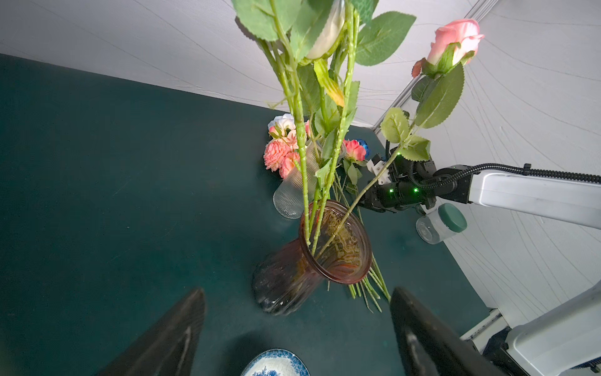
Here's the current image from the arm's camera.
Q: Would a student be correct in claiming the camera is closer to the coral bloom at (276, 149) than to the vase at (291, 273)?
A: no
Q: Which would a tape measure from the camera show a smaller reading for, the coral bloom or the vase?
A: the vase
